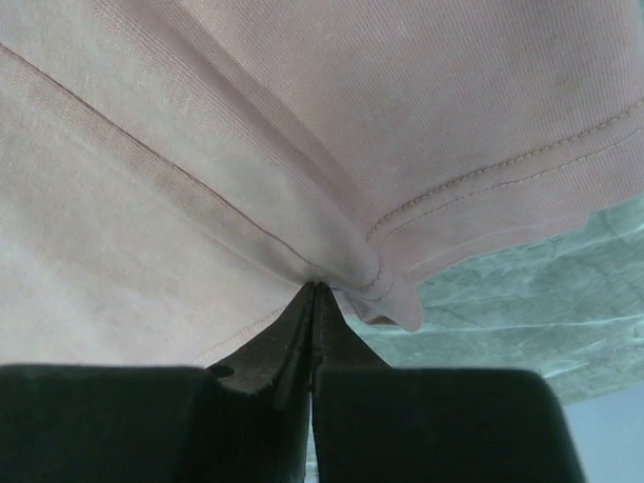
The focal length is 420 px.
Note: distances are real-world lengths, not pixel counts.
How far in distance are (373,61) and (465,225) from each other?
0.059 metres

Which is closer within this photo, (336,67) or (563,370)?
(336,67)

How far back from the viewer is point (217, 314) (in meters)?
0.163

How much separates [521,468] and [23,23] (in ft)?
0.350

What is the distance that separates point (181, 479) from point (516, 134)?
0.103 meters

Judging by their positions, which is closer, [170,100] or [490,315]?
[170,100]

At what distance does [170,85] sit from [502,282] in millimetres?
138

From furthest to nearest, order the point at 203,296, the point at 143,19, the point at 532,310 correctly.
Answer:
the point at 532,310
the point at 203,296
the point at 143,19

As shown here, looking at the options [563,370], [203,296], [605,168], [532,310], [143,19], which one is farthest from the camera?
[563,370]

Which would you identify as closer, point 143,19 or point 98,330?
point 143,19

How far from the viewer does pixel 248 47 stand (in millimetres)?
88

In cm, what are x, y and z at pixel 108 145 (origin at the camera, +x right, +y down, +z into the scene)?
(-5.4, -2.4, 10.5)

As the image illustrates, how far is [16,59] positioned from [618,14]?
0.123 meters

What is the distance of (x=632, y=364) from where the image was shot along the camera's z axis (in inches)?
8.97

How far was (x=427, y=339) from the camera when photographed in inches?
7.60

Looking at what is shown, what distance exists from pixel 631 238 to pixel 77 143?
7.23 inches

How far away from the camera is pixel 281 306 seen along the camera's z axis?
0.159 m

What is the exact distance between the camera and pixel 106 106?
0.314 ft

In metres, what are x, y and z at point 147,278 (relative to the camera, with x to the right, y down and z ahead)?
(-0.061, 0.013, 0.146)

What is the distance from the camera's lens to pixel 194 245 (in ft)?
0.441

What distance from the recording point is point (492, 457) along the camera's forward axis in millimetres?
29

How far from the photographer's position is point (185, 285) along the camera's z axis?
0.492ft

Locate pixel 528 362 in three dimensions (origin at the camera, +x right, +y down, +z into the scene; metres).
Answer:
(0.111, 0.065, 0.217)
